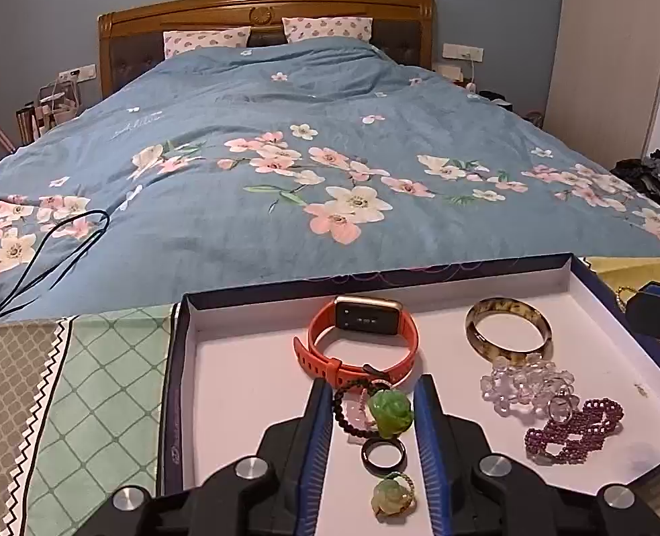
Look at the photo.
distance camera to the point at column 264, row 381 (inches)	9.2
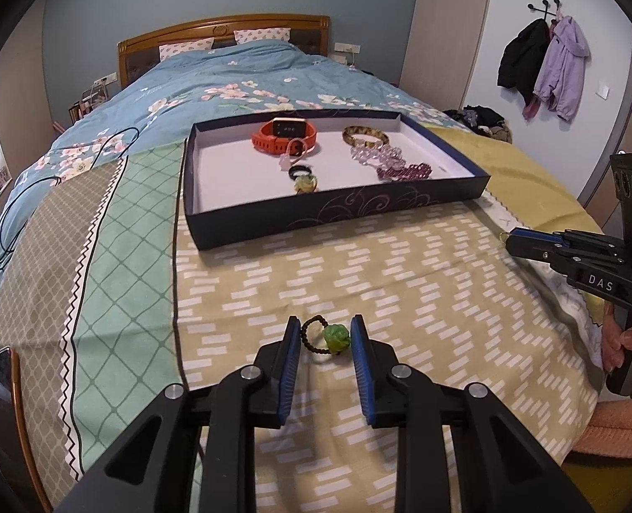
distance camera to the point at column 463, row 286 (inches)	6.5
